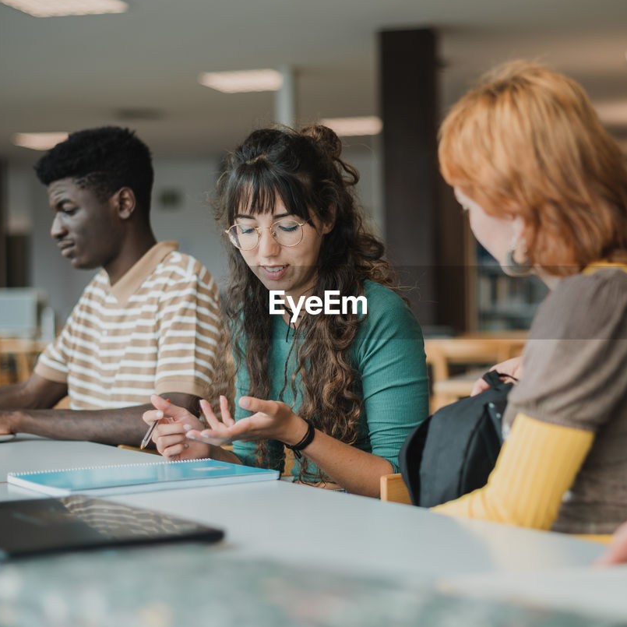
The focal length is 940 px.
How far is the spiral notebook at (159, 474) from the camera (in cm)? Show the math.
Opposite edges: (18, 486), (262, 469)
True size ≈ 34.6 cm
Size in the image = √((262 − 18)² + (486 − 469)²) = 245 px
Depth = focal length × true size / size in the image = 940 × 34.6 / 245 = 132.8 cm
